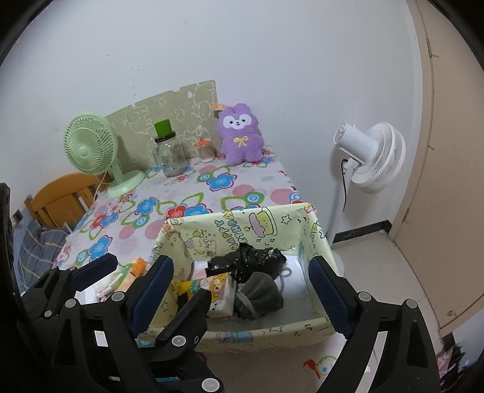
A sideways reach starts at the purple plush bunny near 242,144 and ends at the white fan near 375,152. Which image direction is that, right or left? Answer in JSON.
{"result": "right"}
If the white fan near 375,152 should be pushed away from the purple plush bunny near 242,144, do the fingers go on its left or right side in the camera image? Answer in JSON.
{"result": "left"}
